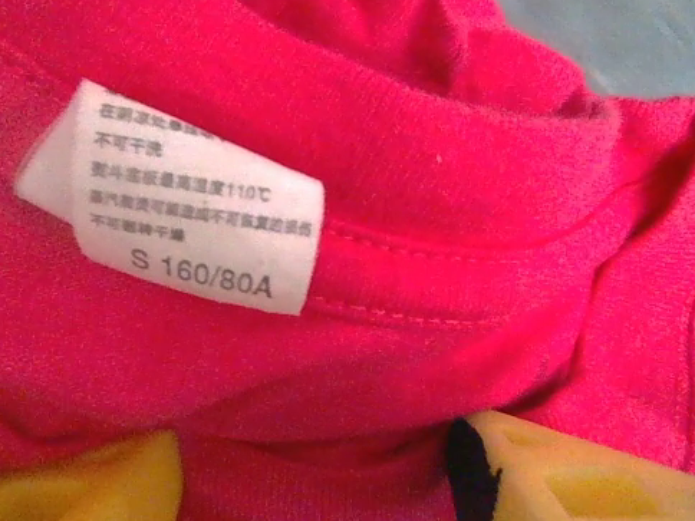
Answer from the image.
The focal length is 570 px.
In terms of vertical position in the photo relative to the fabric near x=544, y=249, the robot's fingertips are further down.
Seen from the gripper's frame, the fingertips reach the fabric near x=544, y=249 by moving 3.4 cm right, 3.3 cm up and 0.5 cm forward.
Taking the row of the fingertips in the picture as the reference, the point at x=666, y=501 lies below it.
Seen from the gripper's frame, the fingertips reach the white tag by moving 1.6 cm left, 4.7 cm up and 1.2 cm back.
